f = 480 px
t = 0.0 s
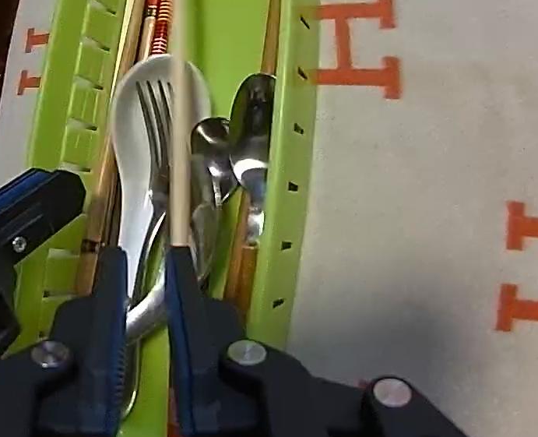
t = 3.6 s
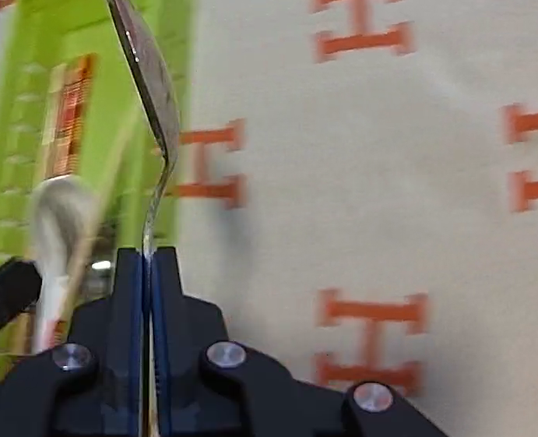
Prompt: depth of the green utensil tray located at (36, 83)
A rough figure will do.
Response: Maybe 0.27 m.

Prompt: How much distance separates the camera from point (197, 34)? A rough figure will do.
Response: Roughly 0.25 m from the viewpoint.

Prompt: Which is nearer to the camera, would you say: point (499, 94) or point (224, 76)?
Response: Point (499, 94) is in front.

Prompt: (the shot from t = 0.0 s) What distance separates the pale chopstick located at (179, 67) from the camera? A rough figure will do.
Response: The pale chopstick located at (179, 67) sits about 0.18 m away.

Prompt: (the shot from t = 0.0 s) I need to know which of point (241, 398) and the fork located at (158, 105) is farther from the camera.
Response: The fork located at (158, 105) is more distant.

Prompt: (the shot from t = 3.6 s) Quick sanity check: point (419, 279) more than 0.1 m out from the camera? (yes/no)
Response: yes

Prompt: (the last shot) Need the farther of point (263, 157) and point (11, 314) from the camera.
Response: Point (263, 157) is deeper.

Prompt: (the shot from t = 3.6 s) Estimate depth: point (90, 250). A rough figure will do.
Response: Its depth is about 0.24 m.

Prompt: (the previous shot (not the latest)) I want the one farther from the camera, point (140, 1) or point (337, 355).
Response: I think point (140, 1).

